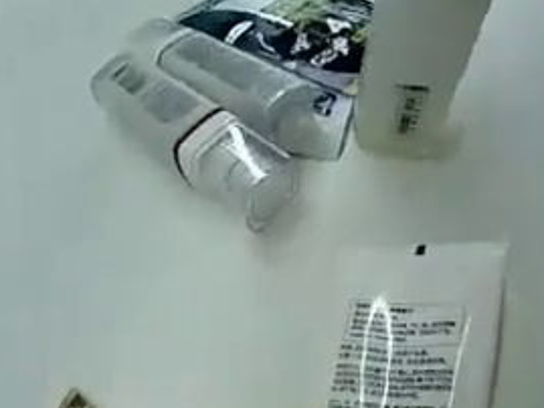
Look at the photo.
Q: Which has more distance from the camera: pixel (59,350) or pixel (498,99)? Return JSON.
A: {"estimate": "pixel (498,99)"}
Q: Estimate the distance that separates pixel (498,99) and pixel (217,19). [centimetres] Return JSON.
A: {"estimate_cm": 18.1}
Q: how far away is pixel (272,386) from pixel (59,350)
[centimetres] Return JSON.
A: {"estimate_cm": 8.5}
Q: What depth would a depth sensor at the camera report for pixel (217,19) in centimetres? Return JSON.
A: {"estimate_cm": 26.3}
Q: What's the distance from my viewpoint to pixel (272,386) in centimetres? Return JSON.
A: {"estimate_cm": 13.2}
Q: Which one is less deep in the scene, pixel (476,386) or pixel (506,336)? Return JSON.
A: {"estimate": "pixel (476,386)"}
